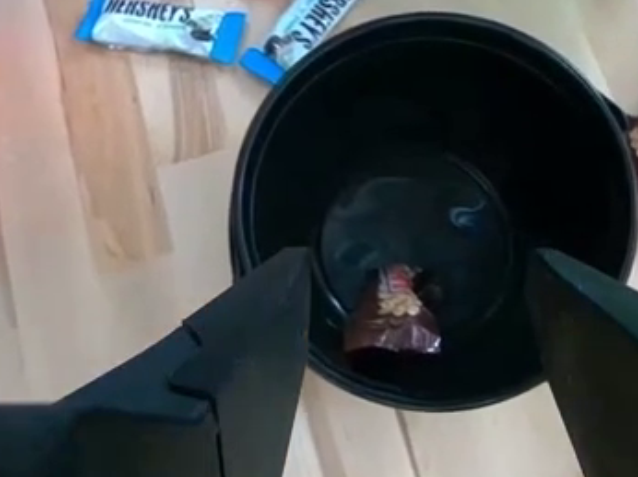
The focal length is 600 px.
**Question:** Relative to the black cup at x=434, y=203, is the camera's pointing error a rightward one?
**Answer:** no

**Question:** Should the camera swing right or left to carry the black cup at x=434, y=203 away from the centre of the view?
**Answer:** left

